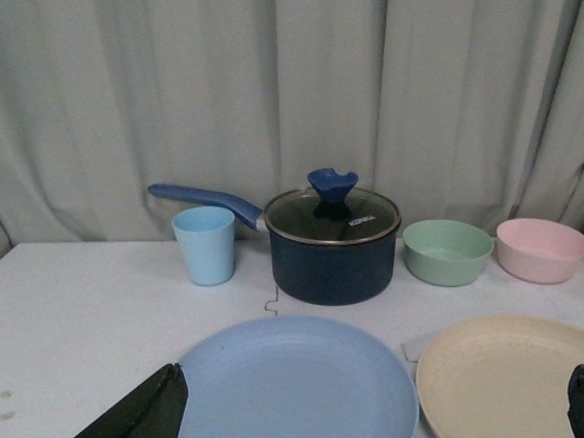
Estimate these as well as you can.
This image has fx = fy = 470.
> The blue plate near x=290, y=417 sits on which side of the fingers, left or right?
left
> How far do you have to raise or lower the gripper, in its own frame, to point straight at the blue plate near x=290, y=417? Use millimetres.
down by 255
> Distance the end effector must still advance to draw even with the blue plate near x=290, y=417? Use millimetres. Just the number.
220
